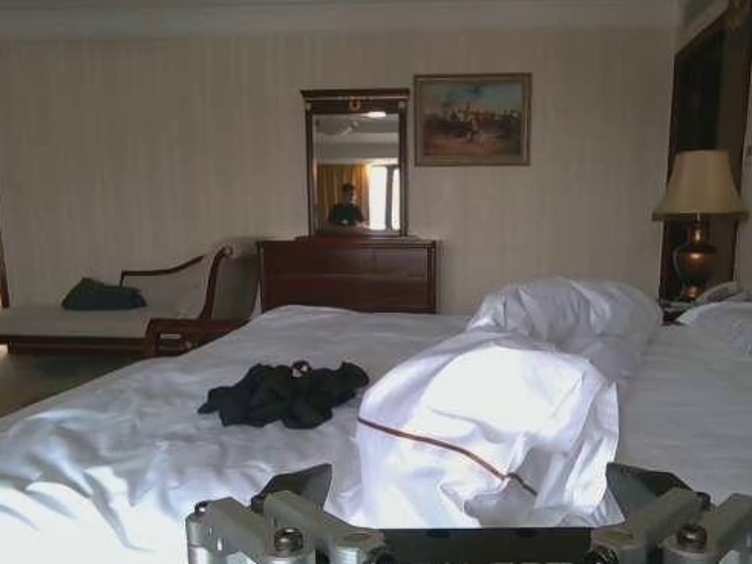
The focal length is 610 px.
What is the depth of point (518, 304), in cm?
87.4
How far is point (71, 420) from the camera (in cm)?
105.1
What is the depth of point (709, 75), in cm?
370.6
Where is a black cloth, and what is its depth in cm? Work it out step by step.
Position in the image: (297, 394)
Opposite edges: (209, 391), (353, 396)
Apparent size = √((353 - 209)² + (396 - 391)²) = 144 px
Real size ≈ 26.8 cm
Distance = focal length · real size / apparent size = 610 · 26.8 / 144 = 113.5 cm
